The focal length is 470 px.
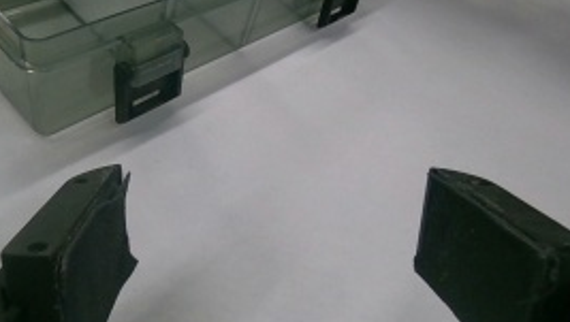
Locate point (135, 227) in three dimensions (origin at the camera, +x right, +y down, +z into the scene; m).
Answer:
(-0.047, 0.021, 0.139)

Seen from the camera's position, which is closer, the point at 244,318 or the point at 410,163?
the point at 244,318

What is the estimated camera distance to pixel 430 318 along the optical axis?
0.511 feet

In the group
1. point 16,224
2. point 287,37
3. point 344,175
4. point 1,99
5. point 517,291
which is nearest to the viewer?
point 517,291

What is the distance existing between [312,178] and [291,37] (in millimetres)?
83

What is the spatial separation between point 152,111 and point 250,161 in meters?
0.041

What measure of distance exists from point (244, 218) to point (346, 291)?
0.041 metres

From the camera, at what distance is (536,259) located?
0.218 feet

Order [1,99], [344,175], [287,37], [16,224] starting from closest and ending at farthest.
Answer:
[16,224], [1,99], [344,175], [287,37]

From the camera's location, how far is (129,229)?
13.8 cm

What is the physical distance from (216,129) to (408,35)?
138 mm

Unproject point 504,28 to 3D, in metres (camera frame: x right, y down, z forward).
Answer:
(0.131, -0.079, 0.304)

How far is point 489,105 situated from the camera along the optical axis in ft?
0.809

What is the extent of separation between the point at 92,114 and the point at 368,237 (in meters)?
0.106

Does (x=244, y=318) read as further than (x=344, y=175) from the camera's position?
No

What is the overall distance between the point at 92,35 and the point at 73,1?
2.72 inches

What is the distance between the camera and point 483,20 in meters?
0.302

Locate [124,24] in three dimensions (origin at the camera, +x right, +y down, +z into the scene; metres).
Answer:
(-0.048, -0.041, 0.136)

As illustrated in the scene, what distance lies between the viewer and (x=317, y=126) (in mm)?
195

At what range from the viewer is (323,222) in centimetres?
16.6

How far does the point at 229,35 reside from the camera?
190 millimetres

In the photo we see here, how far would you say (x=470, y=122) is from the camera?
232 mm

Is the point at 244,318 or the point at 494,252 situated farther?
the point at 244,318
